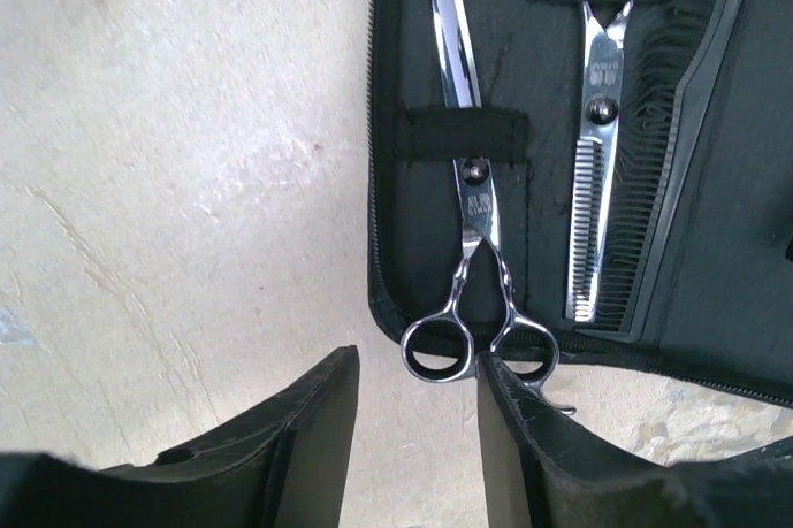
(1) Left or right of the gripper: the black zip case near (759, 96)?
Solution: Right, no doubt.
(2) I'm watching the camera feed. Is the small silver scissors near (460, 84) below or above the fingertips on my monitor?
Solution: The small silver scissors near (460, 84) appears above the fingertips in the shot.
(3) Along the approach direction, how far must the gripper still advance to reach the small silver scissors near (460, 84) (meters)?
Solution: Close to 0.062 meters.
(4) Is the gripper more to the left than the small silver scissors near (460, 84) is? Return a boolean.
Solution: true
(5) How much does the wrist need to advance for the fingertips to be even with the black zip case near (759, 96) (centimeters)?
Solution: Approx. 5.5 centimeters.
